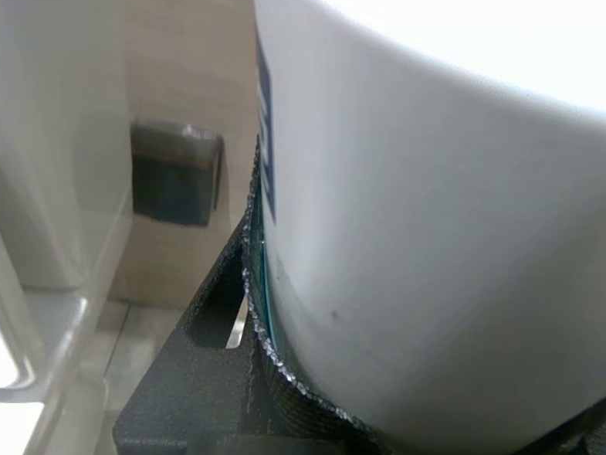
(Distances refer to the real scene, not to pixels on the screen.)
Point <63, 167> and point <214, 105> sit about 9.0 inches from each other.
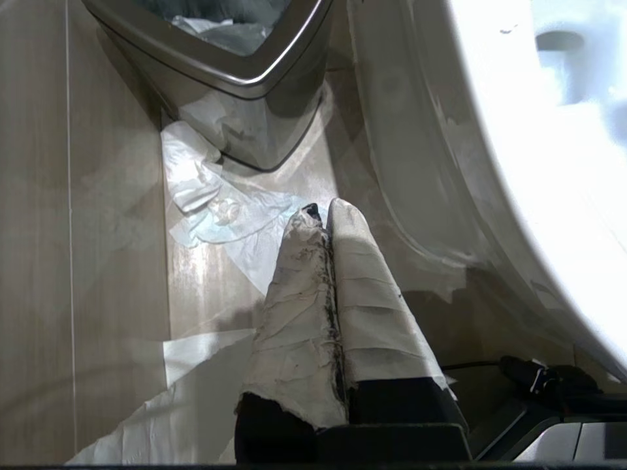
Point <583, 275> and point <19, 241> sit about 14.1 inches from each other.
